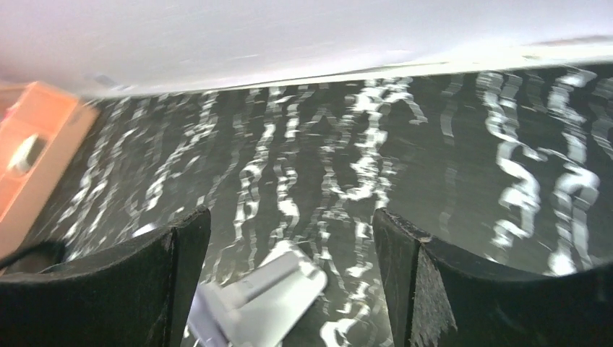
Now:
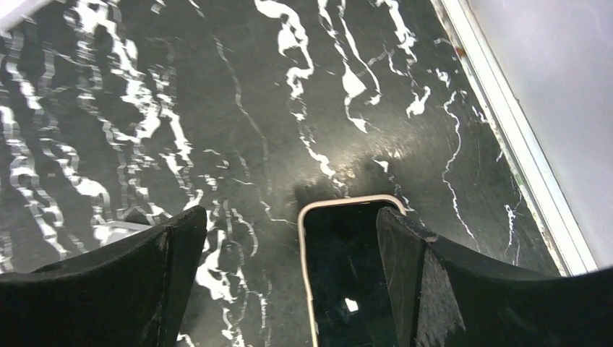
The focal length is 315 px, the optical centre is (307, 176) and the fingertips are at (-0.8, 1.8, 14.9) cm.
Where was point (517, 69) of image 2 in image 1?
out of view
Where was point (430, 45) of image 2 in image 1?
out of view
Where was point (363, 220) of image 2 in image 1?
out of view
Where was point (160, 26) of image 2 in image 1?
[410, 134]
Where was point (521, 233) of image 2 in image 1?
out of view
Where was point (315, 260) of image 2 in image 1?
out of view
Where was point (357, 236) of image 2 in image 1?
out of view
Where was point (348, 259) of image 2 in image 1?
out of view
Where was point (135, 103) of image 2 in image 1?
[359, 172]
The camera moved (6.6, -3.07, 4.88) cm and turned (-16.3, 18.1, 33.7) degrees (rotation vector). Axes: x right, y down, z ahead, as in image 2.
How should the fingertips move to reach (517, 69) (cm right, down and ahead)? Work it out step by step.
Same point in image 1: out of view, so can't triangulate
Estimated depth ≈ 19.9 cm
Right of the camera ≈ 13.5 cm
Down from the camera ≈ -6.9 cm
Offset = (right, down, depth) − fingertips = (13.5, -6.9, 19.9) − (-0.8, 1.8, 14.9) = (14.3, -8.7, 5.0) cm
Between the fingers? no
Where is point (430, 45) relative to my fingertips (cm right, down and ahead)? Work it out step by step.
Same point in image 1: out of view, so can't triangulate
Estimated depth ≈ 21.8 cm
Right of the camera ≈ 8.6 cm
Down from the camera ≈ -9.2 cm
Offset = (right, down, depth) − fingertips = (8.6, -9.2, 21.8) − (-0.8, 1.8, 14.9) = (9.4, -11.0, 6.9) cm
Between the fingers? no
